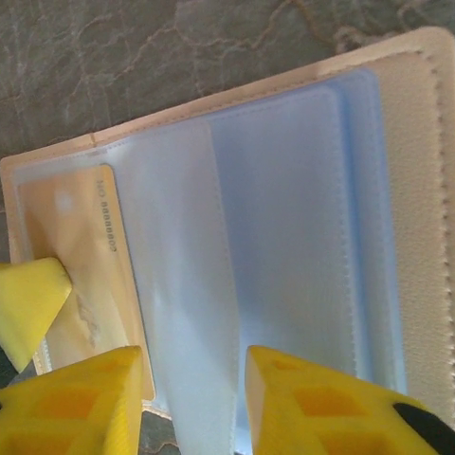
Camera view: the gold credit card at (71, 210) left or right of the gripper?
left
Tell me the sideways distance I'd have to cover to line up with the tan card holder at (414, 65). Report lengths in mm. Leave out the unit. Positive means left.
-42
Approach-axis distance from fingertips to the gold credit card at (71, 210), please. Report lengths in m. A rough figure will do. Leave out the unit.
0.06
